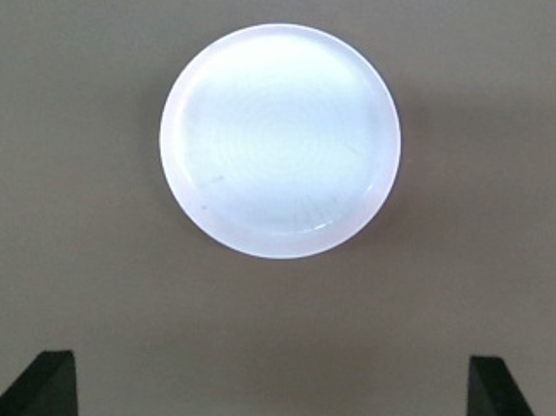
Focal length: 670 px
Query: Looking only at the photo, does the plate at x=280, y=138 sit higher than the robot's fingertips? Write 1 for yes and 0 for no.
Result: 1.
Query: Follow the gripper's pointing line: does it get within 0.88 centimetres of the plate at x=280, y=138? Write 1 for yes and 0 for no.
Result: 0
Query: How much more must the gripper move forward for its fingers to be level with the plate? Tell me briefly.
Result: About 36.9 centimetres, forward only.
